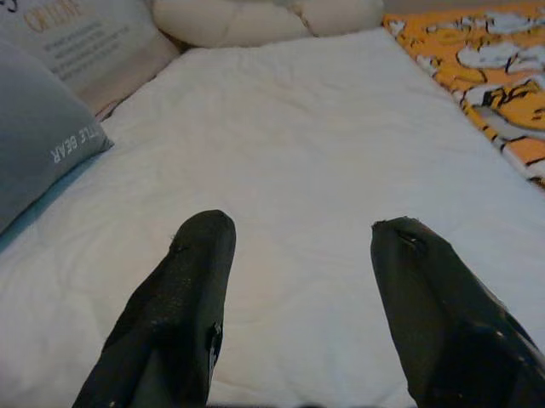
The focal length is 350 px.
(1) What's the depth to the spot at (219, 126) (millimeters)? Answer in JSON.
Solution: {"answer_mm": 693}
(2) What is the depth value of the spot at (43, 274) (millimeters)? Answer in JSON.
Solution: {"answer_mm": 418}
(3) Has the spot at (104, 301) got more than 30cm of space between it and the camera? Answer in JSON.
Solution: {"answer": true}
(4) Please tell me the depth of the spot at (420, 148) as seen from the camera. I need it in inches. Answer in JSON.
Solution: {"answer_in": 21.6}
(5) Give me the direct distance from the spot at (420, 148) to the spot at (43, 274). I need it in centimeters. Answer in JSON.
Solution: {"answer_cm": 55.8}
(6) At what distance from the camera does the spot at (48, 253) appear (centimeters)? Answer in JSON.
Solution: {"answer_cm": 44.5}
